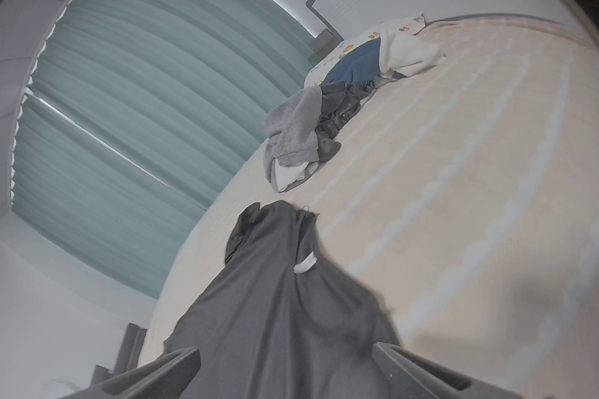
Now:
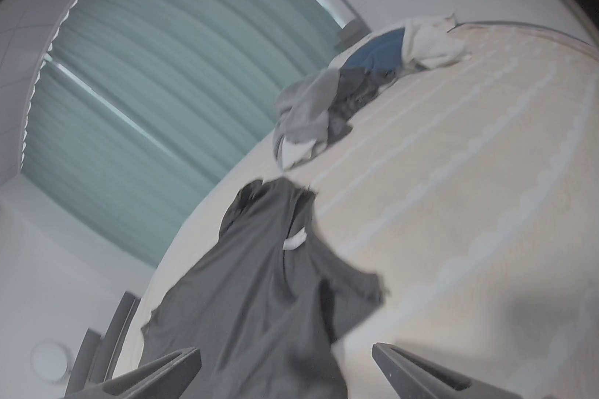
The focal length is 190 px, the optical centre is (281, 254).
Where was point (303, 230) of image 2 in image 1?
[312, 254]
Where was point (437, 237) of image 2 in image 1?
[435, 251]
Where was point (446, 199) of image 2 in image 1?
[439, 214]
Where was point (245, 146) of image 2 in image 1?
[232, 166]
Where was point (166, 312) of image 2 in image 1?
[179, 342]
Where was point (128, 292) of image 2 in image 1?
[132, 324]
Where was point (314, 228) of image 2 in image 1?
[321, 250]
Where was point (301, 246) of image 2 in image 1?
[312, 268]
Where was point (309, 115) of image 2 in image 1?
[299, 137]
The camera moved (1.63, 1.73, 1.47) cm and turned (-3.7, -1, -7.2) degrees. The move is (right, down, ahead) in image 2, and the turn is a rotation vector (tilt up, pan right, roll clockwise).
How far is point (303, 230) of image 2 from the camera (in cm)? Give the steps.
Same point in image 1: (312, 254)
Lens distortion: small
Without the rotation = (312, 254) rotated by (3.7, 1, 7.2) degrees = (316, 246)
Parallax in y = 246 - 230 = 16 px
Pixels from centre = 246 - 254 = -8 px
Depth = (focal length · move down - pixels from centre · move ahead) / parallax = (190 · 1.73 - (-8) · 1.47) / 16 = (328.7 - (-11.76)) / 16 = 340.46 / 16 = 21.3 cm
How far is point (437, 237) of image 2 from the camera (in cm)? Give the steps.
Same point in image 1: (435, 251)
Lens distortion: too large to triangulate
Depth ≈ 11.3 cm
